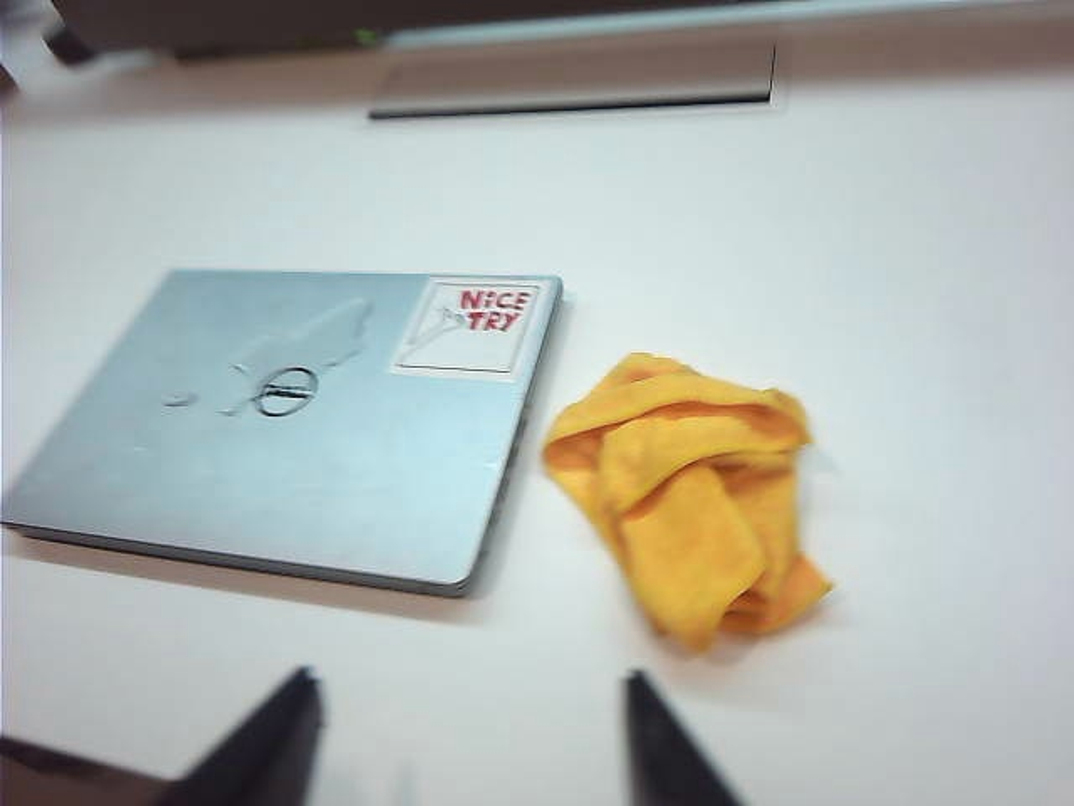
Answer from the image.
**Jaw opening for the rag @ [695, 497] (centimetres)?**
The width across the rag @ [695, 497] works out to 12.0 cm.

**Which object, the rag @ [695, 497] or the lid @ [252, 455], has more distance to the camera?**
Of the rag @ [695, 497] and the lid @ [252, 455], the one with the larger depth is the lid.

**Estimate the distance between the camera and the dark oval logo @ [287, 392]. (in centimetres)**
The distance between the lens and the dark oval logo @ [287, 392] is 49.5 cm.

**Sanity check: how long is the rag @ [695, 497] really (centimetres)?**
The object referred to as the rag @ [695, 497] is roughly 17.6 cm long.

